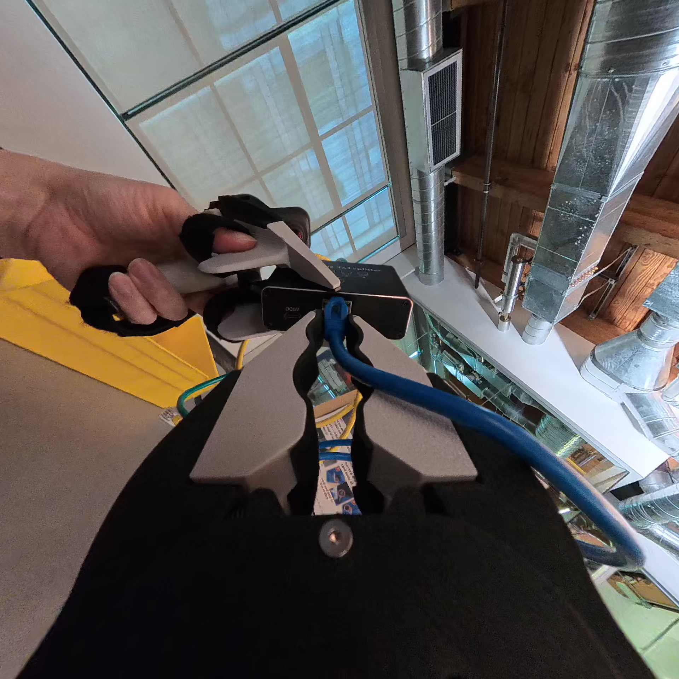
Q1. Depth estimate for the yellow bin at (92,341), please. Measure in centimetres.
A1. 36.3 cm.

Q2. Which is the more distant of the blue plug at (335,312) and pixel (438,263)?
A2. The farther one is pixel (438,263).

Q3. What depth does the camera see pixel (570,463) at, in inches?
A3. Roughly 147.2 in from the viewpoint.

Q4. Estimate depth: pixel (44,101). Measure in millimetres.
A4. I'd estimate 1772 mm.

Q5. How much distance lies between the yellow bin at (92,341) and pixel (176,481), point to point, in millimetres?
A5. Looks like 410 mm.

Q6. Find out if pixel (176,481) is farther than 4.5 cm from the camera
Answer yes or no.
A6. Yes.

